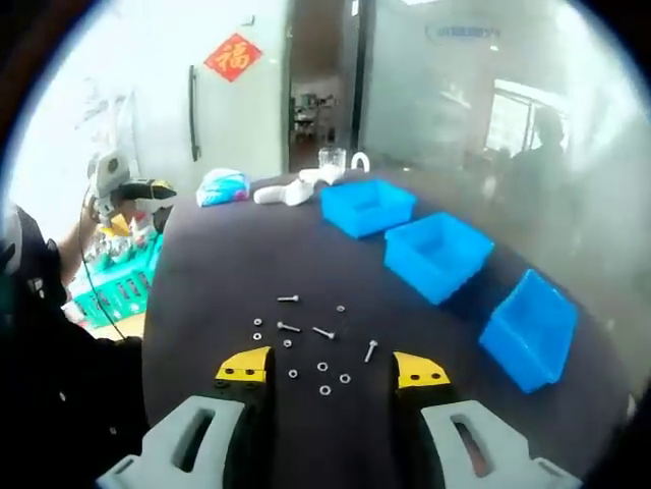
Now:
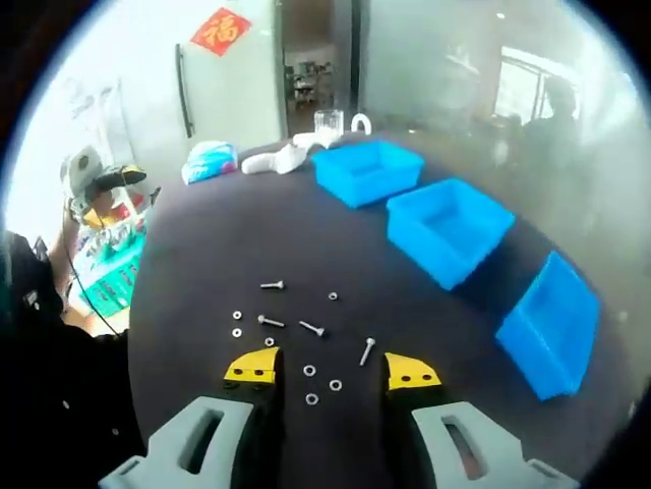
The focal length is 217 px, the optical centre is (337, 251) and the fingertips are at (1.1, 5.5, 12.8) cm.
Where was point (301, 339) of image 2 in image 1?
[315, 342]
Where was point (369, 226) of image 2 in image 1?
[369, 254]
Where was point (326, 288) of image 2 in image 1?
[334, 302]
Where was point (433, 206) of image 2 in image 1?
[424, 236]
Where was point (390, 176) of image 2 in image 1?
[386, 212]
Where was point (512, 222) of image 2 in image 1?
[492, 248]
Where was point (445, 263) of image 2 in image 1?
[433, 283]
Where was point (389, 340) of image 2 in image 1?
[390, 343]
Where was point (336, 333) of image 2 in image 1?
[344, 337]
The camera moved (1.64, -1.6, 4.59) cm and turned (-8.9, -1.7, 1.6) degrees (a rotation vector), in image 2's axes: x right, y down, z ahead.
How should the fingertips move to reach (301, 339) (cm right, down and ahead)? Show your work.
Match in image 1: (315, 342)
Lens distortion: small
Without the rotation = (315, 342) rotated by (8.9, 1.7, -1.6) degrees = (324, 305)
Disparity in y = 305 - 339 = -34 px
Pixels from centre = 305 - 251 = 54 px
Depth = (focal length * move down - pixels from centre * move ahead) / disparity = (217 * (-1.6) - 54 * 4.59) / (-34) = (-347.2 - 247.86) / (-34) = -595.06 / (-34) = 17.5 cm
Right of the camera: about -3.1 cm
Down from the camera: about 7.6 cm
Offset = (right, down, depth) - fingertips = (-3.1, 7.6, 17.5) - (1.1, 5.5, 12.8) = (-4.2, 2.1, 4.7) cm
If I closed now, would that point be between the fingertips? no
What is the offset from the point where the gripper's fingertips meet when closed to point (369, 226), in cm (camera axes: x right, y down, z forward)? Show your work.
Match in image 1: (369, 254)
Lens distortion: small
Without the rotation = (369, 254) rotated by (8.9, 1.7, -1.6) degrees = (376, 219)
Disparity in x = 376 - 369 = 7 px, too small to triangulate
Depth: about 28.4 cm
Right of the camera = (x - centre x) * depth / focal length = (369 - 337) * 28.4 / 217 = 4.2 cm
Down from the camera = (y - centre y) * depth / focal length = (226 - 251) * 28.4 / 217 = -3.3 cm
Offset = (right, down, depth) - fingertips = (4.2, -3.3, 28.4) - (1.1, 5.5, 12.8) = (3.1, -8.8, 15.6) cm
If I closed now, would that point be between the fingertips? no
